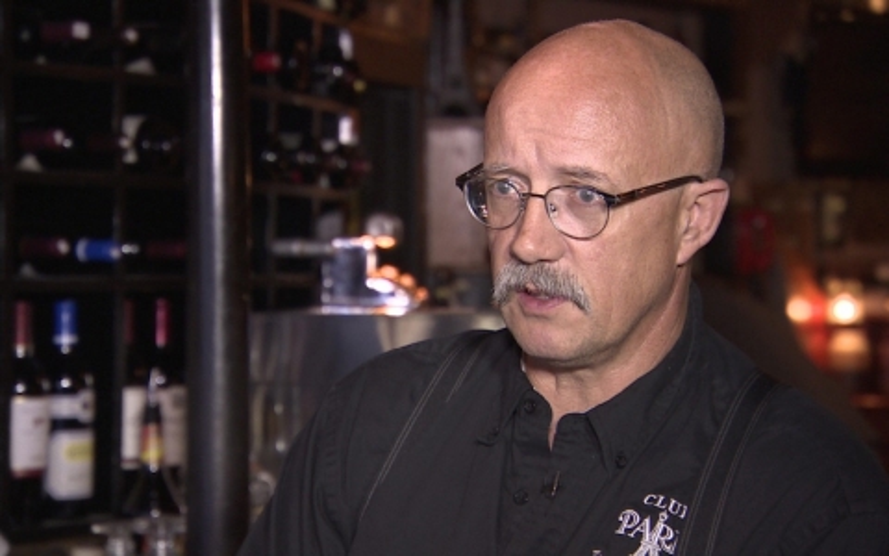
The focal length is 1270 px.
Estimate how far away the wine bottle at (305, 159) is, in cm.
332.2
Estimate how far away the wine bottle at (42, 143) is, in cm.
273.4
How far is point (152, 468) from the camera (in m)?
2.86
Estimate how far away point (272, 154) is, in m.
3.21
